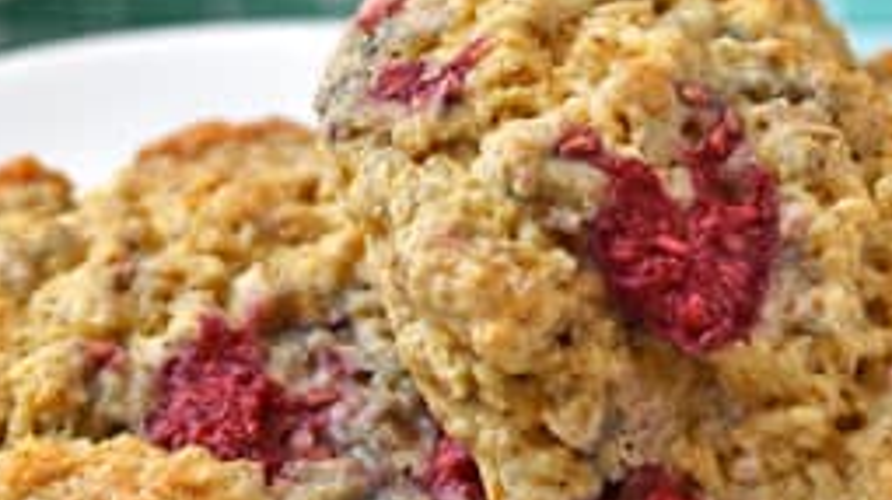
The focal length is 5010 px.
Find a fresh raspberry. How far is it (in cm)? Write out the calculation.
Pixel: (687, 236)
Edges: (687, 92), (708, 351)
Span in the image = sqrt((708 - 687)**2 + (351 - 92)**2) = 260 px
Real span ~ 2.0 cm
Depth = focal length * real span / span in the image = 5010 * 2.0 / 260 = 38.5 cm
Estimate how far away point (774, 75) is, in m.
0.407
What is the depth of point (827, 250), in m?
0.394
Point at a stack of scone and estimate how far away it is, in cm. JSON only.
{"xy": [491, 424], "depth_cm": 38.9}
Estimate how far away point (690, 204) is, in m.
0.391
